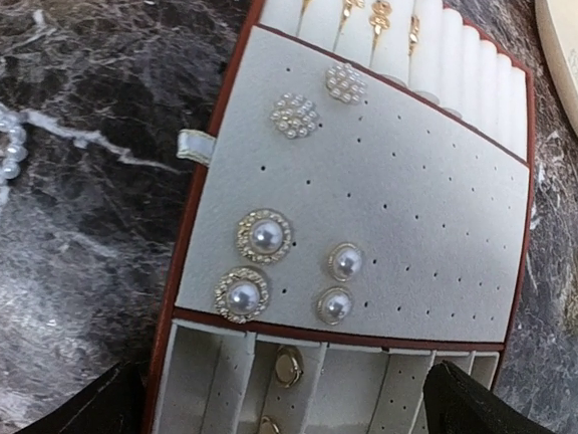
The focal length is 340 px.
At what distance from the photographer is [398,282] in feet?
0.366

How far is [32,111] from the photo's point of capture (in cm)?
9.4

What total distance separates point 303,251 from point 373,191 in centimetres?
3.1

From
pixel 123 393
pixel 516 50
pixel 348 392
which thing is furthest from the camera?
pixel 516 50

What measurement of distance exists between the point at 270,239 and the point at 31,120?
3.72 inches

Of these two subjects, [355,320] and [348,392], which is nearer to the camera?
[355,320]

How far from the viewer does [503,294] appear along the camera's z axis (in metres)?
0.132

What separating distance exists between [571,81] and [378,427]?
24.7cm

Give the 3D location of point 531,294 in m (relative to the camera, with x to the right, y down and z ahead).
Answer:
(0.155, 0.050, 0.179)

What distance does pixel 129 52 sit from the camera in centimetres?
10.7

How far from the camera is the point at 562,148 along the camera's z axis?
7.92 inches

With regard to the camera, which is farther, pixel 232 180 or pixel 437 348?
pixel 437 348

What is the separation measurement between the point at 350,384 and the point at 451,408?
0.055m

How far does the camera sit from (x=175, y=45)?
11.2 cm

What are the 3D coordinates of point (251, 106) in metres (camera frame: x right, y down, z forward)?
(-0.011, -0.032, 0.096)

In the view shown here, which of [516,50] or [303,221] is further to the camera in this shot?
[516,50]

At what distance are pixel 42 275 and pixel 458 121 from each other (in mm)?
166

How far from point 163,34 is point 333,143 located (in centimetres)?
7.6

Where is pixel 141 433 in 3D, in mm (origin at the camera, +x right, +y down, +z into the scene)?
(-45, 67, 85)

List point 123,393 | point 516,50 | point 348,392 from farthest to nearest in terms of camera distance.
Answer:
point 516,50, point 348,392, point 123,393

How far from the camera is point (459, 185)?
0.403ft

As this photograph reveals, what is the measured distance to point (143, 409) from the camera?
0.306 ft

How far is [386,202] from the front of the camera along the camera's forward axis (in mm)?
110
